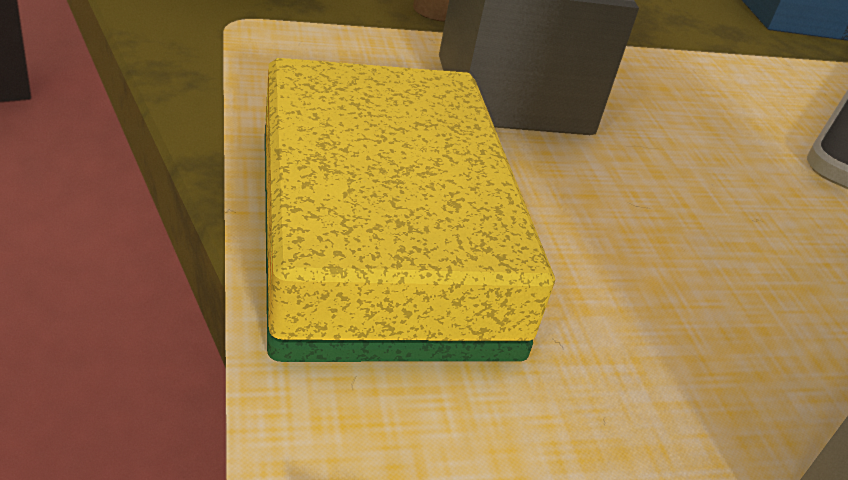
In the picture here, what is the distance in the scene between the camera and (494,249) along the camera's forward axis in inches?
7.25

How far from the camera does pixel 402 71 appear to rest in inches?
9.55

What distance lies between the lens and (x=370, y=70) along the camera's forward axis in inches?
9.44

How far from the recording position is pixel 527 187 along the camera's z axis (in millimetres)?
255

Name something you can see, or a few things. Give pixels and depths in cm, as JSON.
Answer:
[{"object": "sponge", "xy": [393, 220], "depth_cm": 18.6}]

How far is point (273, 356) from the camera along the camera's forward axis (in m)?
0.182

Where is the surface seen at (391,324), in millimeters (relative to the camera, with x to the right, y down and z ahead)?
(-7, 18, 180)

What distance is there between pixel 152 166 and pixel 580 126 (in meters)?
0.140

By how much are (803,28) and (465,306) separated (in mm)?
299

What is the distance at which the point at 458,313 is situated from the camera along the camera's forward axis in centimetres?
18.1

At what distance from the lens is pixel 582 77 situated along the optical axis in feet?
0.887

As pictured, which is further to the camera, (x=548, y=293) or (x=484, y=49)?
(x=484, y=49)

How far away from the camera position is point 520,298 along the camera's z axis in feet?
0.595

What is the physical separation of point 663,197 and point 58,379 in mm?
1189

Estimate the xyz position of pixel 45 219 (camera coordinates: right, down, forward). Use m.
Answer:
(-0.692, -0.037, 1.522)

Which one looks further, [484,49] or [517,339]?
[484,49]

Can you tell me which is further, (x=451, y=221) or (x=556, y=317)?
(x=556, y=317)
